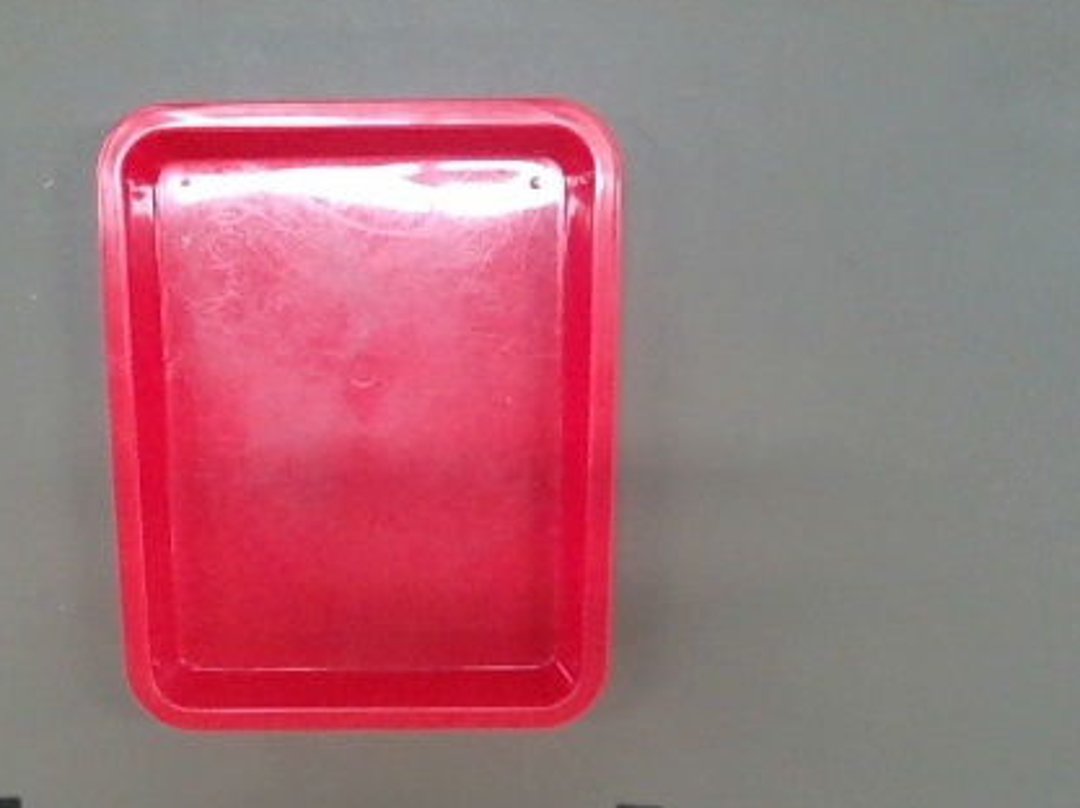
(1) Edge to edge, how wide is the plain red tray at (143, 410)?
1: 18 cm
2: 26 cm
Solution: 2
